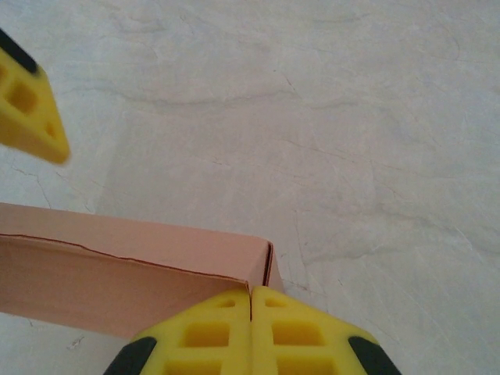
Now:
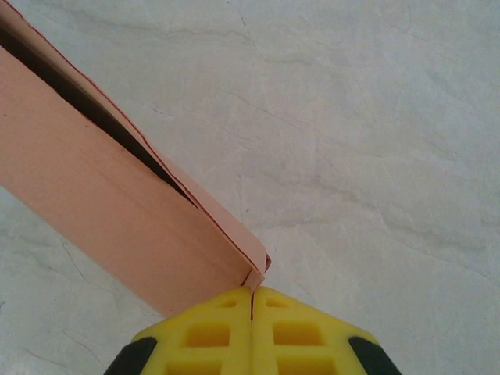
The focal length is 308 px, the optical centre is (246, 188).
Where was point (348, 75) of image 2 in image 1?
[399, 106]
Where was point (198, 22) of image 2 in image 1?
[249, 90]
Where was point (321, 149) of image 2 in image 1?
[380, 177]
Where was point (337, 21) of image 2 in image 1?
[379, 65]
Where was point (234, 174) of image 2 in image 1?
[290, 210]
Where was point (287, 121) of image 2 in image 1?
[339, 156]
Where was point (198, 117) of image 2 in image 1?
[252, 163]
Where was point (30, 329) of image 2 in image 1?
[101, 365]
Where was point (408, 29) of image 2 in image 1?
[458, 56]
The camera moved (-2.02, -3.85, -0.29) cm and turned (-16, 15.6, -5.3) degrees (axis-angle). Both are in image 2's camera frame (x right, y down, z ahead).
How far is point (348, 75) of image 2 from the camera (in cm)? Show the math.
Match in image 1: (399, 106)
Lens distortion: small
With the camera's turn undone = (399, 106) rotated by (16, -15.6, 5.3) degrees = (326, 29)
Parallax in y = 29 - 75 = -46 px
Pixels from centre = 29 - 188 = -159 px
Depth = (focal length * move down - pixels from centre * move ahead) / parallax = (308 * (-3.85) - (-159) * (-0.29)) / (-46) = (-1185.8 - 46.11) / (-46) = -1231.91 / (-46) = 26.8 cm
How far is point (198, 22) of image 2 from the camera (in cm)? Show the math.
Match in image 1: (249, 90)
Lens distortion: small
With the camera's turn undone = (249, 90) rotated by (16, -15.6, 5.3) degrees = (172, -26)
Parallax in y = -26 - 22 = -48 px
Pixels from centre = -26 - 188 = -214 px
Depth = (focal length * move down - pixels from centre * move ahead) / parallax = (308 * (-3.85) - (-214) * (-0.29)) / (-48) = (-1185.8 - 62.06) / (-48) = -1247.86 / (-48) = 26.0 cm
